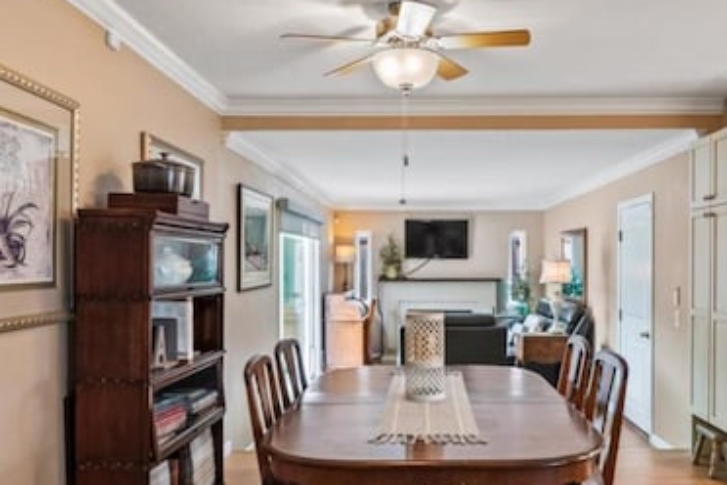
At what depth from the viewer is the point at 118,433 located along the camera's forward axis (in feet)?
7.87

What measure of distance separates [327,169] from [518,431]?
4710 mm

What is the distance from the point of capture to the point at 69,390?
8.12 ft

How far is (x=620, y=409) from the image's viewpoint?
81.7 inches

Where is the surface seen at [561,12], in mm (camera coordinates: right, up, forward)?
(860, 986, 2671)

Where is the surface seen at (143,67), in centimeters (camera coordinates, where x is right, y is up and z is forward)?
(-105, 84, 317)

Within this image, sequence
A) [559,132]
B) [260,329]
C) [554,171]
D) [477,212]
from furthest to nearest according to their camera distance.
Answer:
[477,212]
[554,171]
[260,329]
[559,132]

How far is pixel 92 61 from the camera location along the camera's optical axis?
2.70 metres

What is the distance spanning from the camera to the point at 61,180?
96.1 inches

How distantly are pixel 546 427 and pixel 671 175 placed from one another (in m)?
3.24

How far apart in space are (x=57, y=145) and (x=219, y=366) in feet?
4.47

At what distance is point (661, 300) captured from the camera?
4815 millimetres

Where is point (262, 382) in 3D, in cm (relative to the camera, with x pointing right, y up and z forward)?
(-37, -53, 237)

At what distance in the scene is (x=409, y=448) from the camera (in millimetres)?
1938

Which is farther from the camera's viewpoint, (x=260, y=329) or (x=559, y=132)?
(x=260, y=329)

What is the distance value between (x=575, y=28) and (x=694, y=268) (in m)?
2.09

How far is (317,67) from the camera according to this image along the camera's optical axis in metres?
3.50

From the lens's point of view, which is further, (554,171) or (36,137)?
(554,171)

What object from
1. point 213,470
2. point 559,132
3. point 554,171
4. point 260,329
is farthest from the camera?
point 554,171

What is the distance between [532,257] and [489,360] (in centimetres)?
459

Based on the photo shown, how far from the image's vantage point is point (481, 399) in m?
2.60

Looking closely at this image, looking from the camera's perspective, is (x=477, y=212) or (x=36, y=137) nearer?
(x=36, y=137)

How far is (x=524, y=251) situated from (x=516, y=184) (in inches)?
90.1
